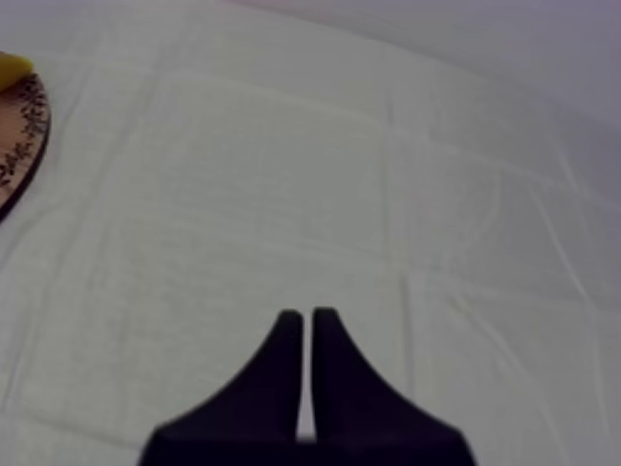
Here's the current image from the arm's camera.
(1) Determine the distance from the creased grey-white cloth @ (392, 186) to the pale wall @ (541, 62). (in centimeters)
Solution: 36.2
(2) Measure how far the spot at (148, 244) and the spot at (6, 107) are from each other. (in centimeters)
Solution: 21.0
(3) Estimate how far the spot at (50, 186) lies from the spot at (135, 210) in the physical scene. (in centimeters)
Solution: 7.5
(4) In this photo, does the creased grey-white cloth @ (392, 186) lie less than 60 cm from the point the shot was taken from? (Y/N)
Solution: Y.
